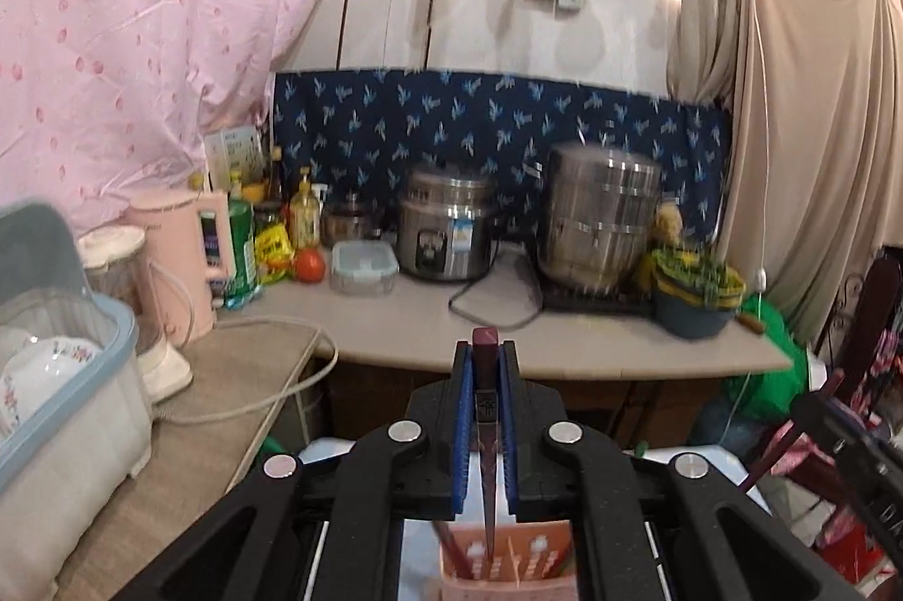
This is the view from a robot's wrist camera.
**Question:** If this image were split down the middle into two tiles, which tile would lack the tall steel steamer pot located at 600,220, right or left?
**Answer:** left

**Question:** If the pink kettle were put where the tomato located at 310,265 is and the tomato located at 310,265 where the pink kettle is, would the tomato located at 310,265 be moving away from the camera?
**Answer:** no

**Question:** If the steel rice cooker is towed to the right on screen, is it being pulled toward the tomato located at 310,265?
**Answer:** no

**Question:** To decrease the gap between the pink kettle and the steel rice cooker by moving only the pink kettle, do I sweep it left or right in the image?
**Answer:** right

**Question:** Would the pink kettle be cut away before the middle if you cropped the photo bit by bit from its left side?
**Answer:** yes

